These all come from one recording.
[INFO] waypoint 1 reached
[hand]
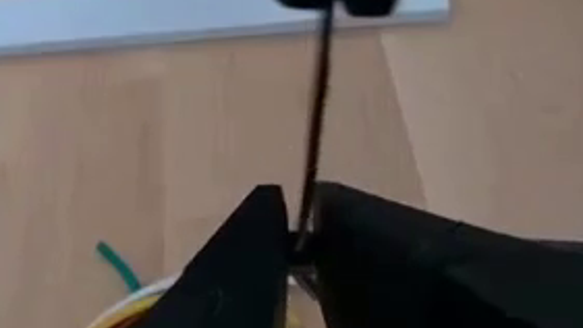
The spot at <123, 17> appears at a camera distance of 42 cm.
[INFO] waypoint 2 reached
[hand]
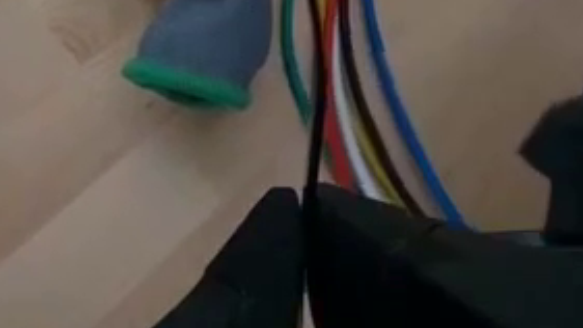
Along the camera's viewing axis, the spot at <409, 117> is 30 cm out.
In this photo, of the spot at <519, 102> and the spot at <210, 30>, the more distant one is the spot at <519, 102>.
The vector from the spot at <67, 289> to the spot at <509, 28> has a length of 23 cm.
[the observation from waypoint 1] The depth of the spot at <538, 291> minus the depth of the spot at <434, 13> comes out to -33 cm.
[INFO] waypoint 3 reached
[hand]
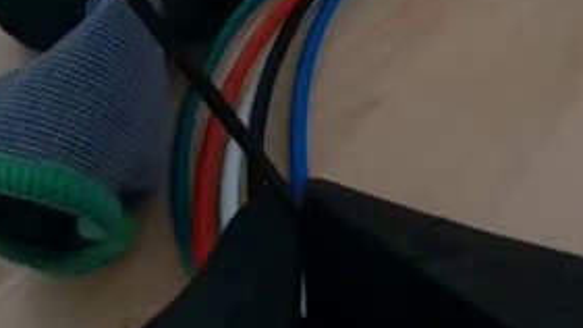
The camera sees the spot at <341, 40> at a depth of 21 cm.
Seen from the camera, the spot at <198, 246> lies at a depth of 17 cm.
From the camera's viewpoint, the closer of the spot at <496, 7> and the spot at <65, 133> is the spot at <65, 133>.
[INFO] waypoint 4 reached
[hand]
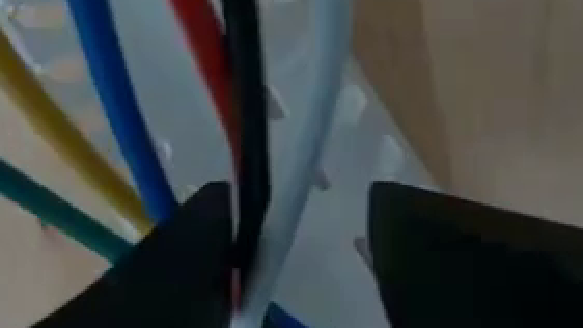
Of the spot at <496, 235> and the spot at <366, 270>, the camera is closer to the spot at <496, 235>.
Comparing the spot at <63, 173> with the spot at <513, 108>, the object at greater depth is the spot at <63, 173>.
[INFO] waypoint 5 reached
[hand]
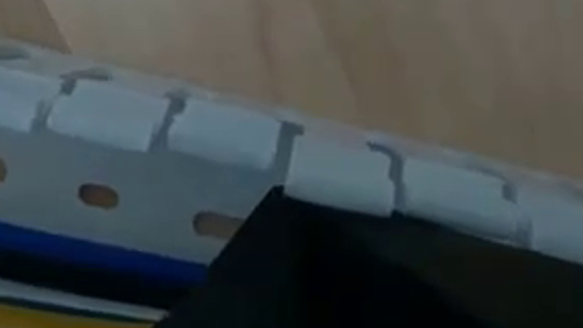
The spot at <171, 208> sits 10 cm from the camera.
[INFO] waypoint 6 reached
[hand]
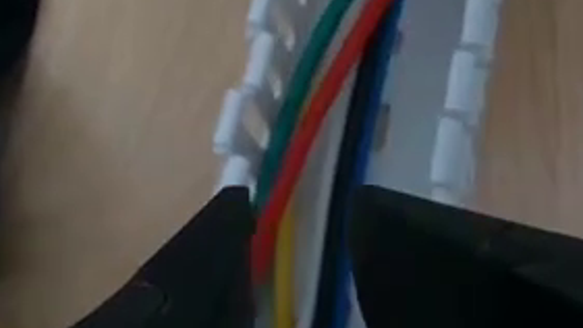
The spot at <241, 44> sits 20 cm from the camera.
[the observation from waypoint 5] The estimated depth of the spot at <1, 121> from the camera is 9 cm.
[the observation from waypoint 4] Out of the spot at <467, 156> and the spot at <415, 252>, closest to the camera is the spot at <415, 252>.
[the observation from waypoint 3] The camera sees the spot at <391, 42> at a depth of 21 cm.
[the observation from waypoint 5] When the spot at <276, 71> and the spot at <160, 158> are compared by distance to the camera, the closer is the spot at <160, 158>.
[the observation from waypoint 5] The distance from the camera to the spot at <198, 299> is 7 cm.
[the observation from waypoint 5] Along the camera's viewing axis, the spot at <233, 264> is 8 cm out.
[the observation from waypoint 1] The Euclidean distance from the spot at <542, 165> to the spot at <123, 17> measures 26 cm.
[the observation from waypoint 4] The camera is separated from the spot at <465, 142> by 16 cm.
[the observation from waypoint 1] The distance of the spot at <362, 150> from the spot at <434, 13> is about 10 cm.
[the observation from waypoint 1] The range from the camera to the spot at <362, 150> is 35 cm.
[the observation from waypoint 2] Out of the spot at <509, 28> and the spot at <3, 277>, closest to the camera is the spot at <3, 277>.
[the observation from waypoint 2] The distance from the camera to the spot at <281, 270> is 8 cm.
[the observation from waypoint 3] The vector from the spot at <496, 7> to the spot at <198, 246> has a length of 12 cm.
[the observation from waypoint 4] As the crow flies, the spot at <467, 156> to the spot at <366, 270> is 4 cm.
